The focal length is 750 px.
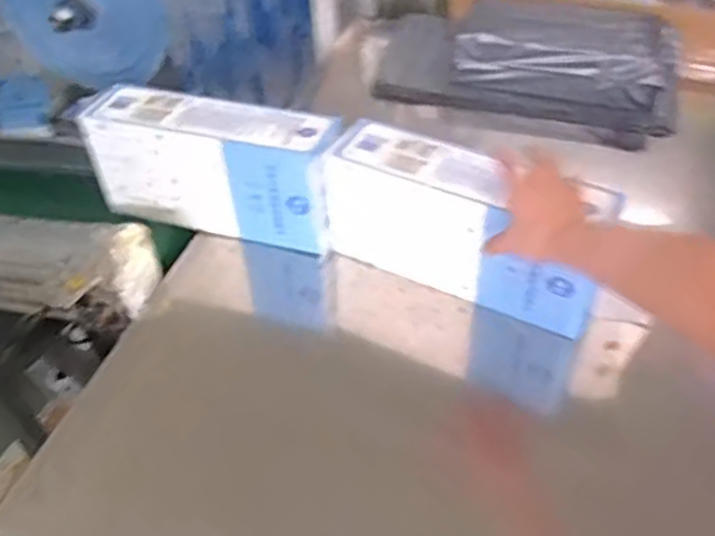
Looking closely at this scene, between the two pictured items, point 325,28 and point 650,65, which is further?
point 325,28

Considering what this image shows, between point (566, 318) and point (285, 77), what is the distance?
1126 millimetres

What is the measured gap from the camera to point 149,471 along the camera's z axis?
727 millimetres

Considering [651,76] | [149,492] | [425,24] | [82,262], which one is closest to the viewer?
[149,492]

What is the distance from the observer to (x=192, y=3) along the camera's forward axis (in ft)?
5.503

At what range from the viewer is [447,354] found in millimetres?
992

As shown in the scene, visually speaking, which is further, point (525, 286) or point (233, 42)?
point (233, 42)

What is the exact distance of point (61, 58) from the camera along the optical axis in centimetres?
179.7

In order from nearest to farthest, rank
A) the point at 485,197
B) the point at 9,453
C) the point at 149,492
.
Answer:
the point at 149,492
the point at 485,197
the point at 9,453

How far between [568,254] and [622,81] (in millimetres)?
612

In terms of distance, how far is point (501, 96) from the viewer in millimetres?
1187

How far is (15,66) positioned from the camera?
1927 mm

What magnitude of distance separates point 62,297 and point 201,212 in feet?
0.654

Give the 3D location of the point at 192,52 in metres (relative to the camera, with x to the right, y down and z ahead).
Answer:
(-0.389, -0.508, 1.766)

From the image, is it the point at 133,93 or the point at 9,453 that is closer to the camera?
the point at 133,93

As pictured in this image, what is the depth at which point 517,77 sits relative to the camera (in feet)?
3.844

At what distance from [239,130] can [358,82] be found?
2.832 ft

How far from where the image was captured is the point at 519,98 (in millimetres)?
1183

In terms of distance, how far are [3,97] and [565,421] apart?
1664 millimetres

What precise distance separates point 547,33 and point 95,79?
3.782 ft

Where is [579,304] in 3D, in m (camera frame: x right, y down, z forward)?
(0.246, 0.040, 0.832)

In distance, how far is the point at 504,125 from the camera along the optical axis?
1.200 meters

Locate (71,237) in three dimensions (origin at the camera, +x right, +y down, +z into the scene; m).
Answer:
(-0.351, -0.038, 0.922)
